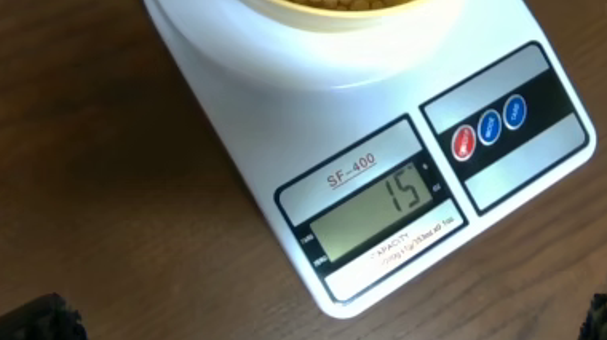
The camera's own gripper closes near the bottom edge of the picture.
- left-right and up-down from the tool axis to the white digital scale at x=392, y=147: right by 2.5 cm, down by 2.4 cm
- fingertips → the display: 12.6 cm
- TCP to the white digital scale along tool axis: 12.9 cm
